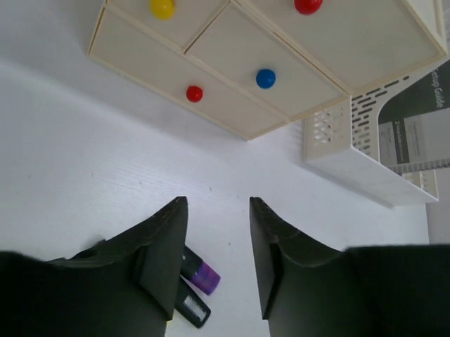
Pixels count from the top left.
I'm curious how wide the blue knob at column 266, row 78 is. Answer in m.
0.018 m
Please identify which of the drawer at column 235, row 48 and the red knob at column 194, row 93 is nearest the camera.
The drawer
